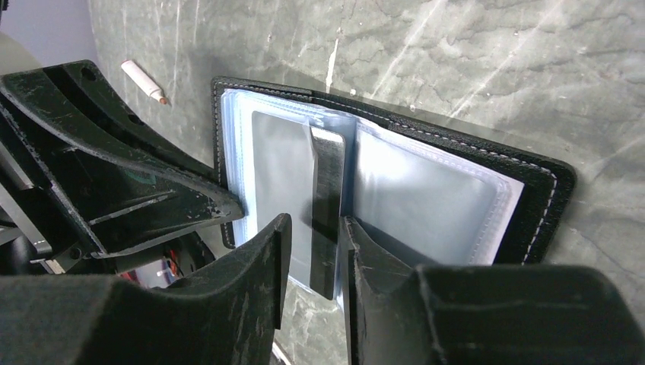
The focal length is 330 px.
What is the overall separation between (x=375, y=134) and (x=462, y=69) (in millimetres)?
38

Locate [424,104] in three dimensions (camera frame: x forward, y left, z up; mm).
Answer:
(112, -32, 26)

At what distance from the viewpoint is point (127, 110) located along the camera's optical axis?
0.188 metres

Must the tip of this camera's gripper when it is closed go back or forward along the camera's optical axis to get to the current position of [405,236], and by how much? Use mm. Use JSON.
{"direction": "back", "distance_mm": 23}

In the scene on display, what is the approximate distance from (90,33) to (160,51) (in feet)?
0.991

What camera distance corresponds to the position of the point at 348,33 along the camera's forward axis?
0.128 m

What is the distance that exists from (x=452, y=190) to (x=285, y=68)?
101mm

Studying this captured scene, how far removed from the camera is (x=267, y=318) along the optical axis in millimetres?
95

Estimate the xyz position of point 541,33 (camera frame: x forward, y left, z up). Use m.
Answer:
(0.082, -0.054, 0.037)

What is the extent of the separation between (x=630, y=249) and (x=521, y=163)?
0.032m

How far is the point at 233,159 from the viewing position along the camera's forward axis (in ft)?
0.566

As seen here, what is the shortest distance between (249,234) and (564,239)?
0.150 metres

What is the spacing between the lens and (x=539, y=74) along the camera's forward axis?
0.278 ft

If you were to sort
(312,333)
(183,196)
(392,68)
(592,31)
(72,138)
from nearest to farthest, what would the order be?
(592,31), (392,68), (72,138), (183,196), (312,333)

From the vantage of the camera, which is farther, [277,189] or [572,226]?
[277,189]

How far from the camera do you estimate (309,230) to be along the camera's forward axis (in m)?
0.156

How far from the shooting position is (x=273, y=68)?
0.557ft

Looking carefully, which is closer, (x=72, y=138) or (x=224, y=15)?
(x=72, y=138)

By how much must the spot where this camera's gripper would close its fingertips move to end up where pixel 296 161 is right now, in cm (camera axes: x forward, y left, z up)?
(-0.2, 0.9, 2.7)

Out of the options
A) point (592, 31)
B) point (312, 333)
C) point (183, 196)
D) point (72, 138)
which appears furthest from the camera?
point (312, 333)

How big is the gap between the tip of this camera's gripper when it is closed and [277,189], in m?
0.028

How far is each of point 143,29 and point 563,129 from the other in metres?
0.347

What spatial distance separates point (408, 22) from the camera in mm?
109

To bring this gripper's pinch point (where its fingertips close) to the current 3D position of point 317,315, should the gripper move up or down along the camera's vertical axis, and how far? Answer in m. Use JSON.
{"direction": "down", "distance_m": 0.062}

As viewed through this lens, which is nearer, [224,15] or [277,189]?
[277,189]

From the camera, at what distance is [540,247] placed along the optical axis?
9.2 centimetres

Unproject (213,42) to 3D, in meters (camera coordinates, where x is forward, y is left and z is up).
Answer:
(0.211, 0.074, 0.089)
